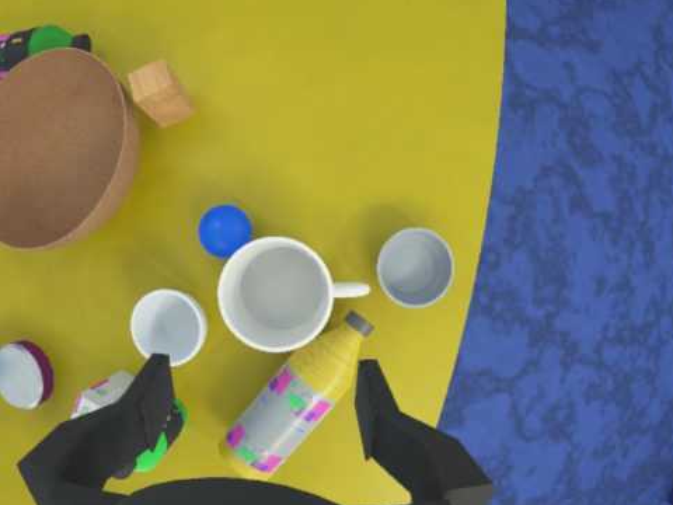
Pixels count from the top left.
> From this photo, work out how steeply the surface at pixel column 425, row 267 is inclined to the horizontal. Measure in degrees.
1
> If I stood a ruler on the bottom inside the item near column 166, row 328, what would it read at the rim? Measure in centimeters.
5.4
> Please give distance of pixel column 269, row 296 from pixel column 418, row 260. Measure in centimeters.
16.4
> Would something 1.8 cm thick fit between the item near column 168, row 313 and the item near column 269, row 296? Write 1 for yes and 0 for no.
1
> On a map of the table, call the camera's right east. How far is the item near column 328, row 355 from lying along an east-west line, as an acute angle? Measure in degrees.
52
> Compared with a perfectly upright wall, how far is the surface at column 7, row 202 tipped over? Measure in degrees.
23
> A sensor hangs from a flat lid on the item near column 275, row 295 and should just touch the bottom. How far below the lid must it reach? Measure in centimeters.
8.9
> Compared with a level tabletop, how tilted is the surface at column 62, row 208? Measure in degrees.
0
